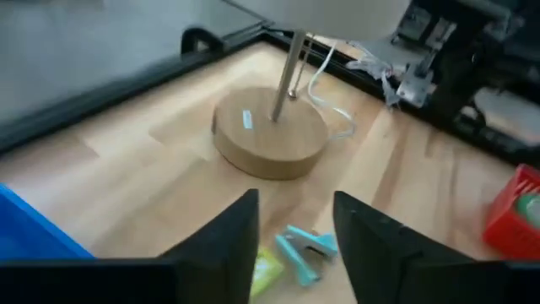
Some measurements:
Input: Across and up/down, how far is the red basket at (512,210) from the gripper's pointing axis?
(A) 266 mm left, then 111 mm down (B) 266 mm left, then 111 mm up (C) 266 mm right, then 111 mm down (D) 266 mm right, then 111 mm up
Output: C
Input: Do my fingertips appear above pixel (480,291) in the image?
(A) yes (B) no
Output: A
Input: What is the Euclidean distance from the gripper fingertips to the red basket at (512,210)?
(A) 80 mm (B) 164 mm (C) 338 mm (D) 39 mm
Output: C
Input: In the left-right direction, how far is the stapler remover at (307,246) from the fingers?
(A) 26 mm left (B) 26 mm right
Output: B
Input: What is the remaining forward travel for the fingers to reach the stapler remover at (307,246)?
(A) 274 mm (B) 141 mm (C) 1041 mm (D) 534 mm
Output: B
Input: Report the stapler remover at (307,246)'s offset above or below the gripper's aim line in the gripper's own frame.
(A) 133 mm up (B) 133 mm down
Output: B
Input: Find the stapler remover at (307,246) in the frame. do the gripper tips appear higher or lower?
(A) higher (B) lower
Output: A
